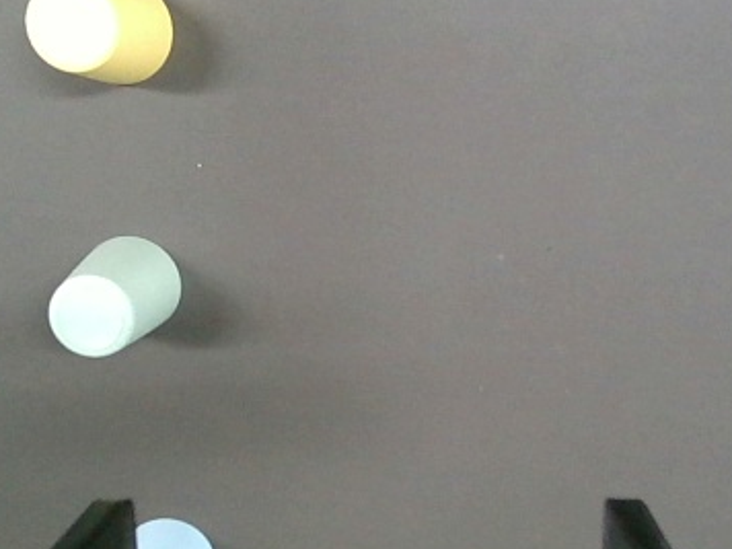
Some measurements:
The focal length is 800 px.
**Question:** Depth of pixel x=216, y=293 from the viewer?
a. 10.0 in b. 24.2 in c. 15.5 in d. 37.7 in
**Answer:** b

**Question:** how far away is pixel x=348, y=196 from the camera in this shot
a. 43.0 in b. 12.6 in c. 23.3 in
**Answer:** c

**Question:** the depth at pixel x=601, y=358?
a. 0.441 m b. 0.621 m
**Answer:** b

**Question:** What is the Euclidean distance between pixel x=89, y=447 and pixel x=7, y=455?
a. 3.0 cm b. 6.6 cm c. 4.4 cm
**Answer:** b

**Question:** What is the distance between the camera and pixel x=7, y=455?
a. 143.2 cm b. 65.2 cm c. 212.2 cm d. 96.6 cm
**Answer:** b

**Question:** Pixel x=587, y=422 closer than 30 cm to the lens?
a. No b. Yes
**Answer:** a

